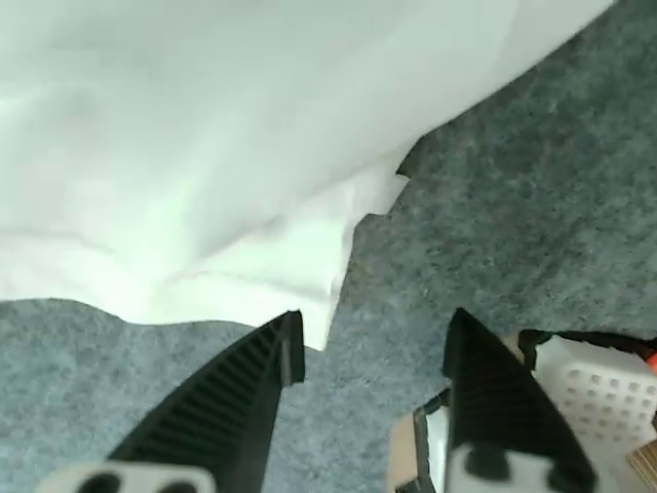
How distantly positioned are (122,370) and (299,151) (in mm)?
102

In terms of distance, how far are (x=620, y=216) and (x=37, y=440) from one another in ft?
0.761

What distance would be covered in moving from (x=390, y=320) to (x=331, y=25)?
4.11 inches

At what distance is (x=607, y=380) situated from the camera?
0.182 meters

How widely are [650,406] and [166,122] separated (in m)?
0.213

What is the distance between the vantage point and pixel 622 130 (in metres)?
0.148

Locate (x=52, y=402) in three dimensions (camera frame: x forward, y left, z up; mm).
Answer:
(169, 100, -56)

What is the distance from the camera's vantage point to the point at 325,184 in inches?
5.47

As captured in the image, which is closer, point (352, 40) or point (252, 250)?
point (352, 40)

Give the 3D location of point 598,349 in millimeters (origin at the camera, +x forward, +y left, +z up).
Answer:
(189, -111, -42)

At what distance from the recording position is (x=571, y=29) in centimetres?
12.8

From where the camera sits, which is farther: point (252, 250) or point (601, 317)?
point (601, 317)

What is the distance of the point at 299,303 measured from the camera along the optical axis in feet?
0.532

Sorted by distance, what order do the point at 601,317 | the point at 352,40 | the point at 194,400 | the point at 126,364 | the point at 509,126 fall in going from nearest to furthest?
the point at 194,400, the point at 352,40, the point at 509,126, the point at 126,364, the point at 601,317

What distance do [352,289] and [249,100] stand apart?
0.074m

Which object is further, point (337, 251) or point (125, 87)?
point (337, 251)

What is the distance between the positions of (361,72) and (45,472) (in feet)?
0.641

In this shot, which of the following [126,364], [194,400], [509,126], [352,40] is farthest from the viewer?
[126,364]

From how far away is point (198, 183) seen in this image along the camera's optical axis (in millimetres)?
135

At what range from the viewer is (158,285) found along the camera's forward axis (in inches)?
5.93

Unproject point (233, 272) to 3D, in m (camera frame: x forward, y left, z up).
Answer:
(0.152, 0.031, -0.008)

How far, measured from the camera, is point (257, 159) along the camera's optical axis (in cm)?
13.3

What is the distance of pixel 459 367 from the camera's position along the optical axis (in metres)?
0.103
